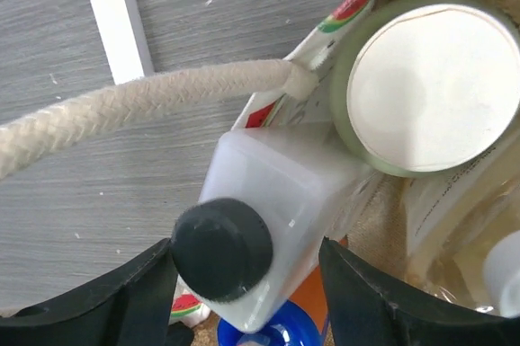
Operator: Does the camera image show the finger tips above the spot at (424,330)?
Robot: Yes.
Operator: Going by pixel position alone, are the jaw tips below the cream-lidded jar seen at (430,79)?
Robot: Yes.
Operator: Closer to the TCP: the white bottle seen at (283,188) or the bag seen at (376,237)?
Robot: The white bottle.
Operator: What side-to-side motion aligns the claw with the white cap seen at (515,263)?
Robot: Right 71 millimeters.
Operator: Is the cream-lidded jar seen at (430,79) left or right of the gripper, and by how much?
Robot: Right 53 millimeters.
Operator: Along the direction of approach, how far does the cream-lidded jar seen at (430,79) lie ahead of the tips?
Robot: Approx. 10 millimeters.
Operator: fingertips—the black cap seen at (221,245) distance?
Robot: Approx. 35 millimeters.
